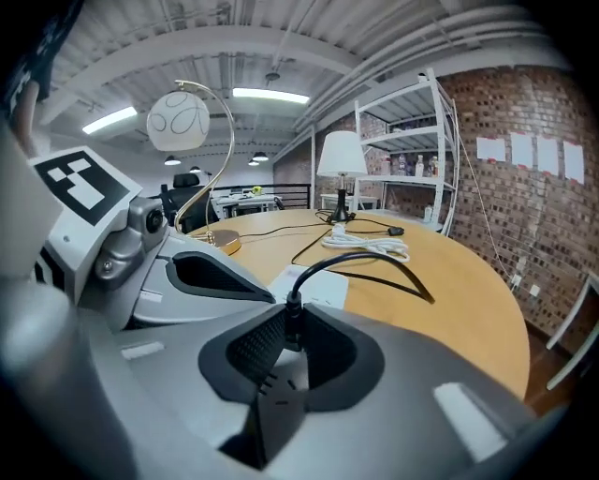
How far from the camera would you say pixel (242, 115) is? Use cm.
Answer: around 254.6 cm
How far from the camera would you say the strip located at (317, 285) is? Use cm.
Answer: around 15.4 cm
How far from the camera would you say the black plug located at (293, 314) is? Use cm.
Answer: around 9.7 cm
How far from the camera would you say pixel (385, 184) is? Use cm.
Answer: around 164.5 cm
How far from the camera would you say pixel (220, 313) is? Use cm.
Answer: around 8.2 cm
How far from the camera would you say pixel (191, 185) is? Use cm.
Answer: around 131.8 cm
